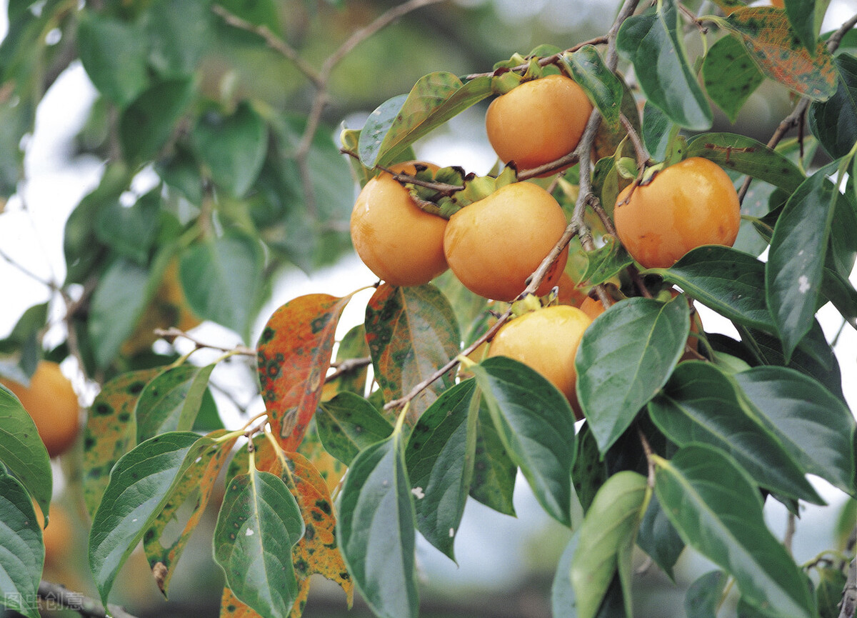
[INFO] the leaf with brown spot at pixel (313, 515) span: 105 millimetres.
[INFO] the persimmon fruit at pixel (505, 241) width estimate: 67 millimetres.
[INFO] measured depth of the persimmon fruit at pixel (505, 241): 563 millimetres.
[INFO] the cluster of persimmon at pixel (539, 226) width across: 207 millimetres.
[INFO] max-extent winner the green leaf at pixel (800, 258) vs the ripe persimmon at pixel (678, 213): The green leaf.
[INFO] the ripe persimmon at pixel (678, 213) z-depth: 543 millimetres.
